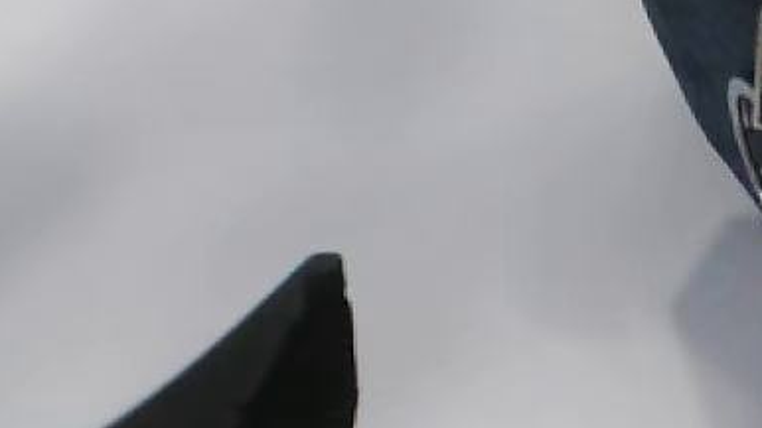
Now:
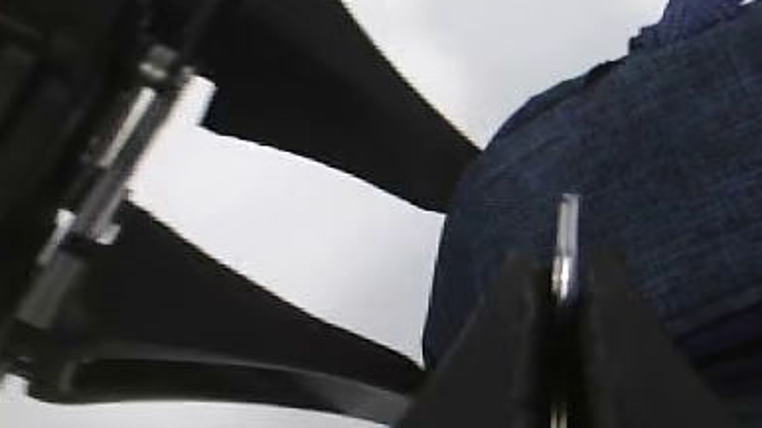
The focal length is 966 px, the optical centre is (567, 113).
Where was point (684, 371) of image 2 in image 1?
on the gripper
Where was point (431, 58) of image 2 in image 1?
out of view
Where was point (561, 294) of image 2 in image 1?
on the gripper
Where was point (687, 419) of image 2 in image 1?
on the gripper
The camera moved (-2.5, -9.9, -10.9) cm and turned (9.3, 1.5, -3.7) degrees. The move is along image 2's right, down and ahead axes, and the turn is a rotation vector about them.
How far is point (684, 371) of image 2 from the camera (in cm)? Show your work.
Match in image 1: it moves with the camera, so can't triangulate
Estimated depth ≈ 9.0 cm
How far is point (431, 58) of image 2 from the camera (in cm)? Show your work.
Match in image 1: out of view, so can't triangulate
Estimated depth ≈ 50.2 cm
